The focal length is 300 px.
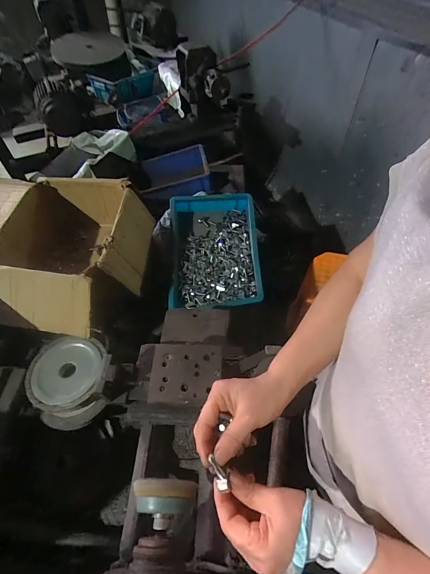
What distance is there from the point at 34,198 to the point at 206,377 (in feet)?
2.279

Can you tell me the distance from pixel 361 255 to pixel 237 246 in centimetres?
52.1

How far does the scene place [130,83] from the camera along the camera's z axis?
1623 millimetres

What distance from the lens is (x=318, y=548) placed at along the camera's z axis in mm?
257

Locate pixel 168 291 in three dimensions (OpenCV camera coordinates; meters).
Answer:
(-0.131, 0.012, 0.834)

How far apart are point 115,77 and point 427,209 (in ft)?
6.081

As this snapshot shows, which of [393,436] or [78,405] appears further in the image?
[78,405]

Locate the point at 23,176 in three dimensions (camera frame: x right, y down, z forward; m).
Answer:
(-0.909, -0.525, 1.411)

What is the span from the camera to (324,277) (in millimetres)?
1063

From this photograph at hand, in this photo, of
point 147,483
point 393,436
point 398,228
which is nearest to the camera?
point 393,436

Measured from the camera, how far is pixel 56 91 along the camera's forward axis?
126.2 cm

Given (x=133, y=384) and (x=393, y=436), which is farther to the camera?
(x=133, y=384)

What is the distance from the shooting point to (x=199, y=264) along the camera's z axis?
861 mm

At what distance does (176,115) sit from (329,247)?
0.994 metres

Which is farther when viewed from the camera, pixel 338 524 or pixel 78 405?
pixel 78 405

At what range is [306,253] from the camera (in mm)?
1535

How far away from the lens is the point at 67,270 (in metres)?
0.854

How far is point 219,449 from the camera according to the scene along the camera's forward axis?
300mm

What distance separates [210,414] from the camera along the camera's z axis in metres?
0.315

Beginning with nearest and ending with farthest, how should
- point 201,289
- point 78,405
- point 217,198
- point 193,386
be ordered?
point 193,386 < point 78,405 < point 201,289 < point 217,198

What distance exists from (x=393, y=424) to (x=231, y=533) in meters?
0.177

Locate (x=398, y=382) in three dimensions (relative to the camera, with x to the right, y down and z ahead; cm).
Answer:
(12.3, 6.4, 20.0)

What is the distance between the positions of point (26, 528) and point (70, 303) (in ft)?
1.312
